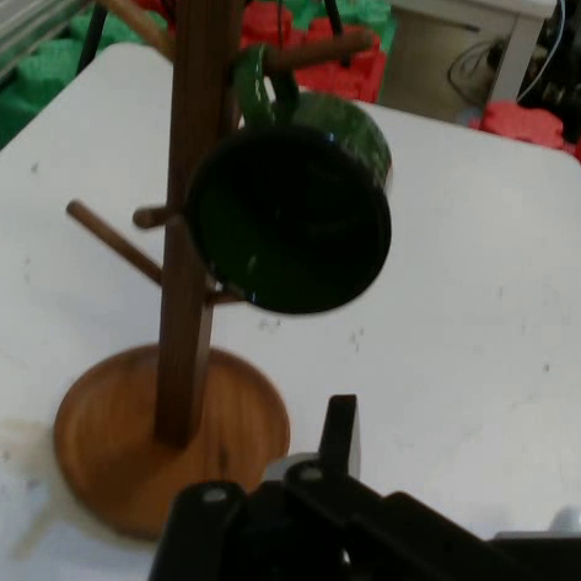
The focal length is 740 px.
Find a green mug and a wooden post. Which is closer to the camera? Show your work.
Green mug: at (288, 213), depth ≈ 38.7 cm
Wooden post: at (208, 15), depth ≈ 29.8 cm
Comparison: 29.8 < 38.7
Closer: wooden post
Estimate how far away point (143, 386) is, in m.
0.51
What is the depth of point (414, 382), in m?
0.58
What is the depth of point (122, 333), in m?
0.56
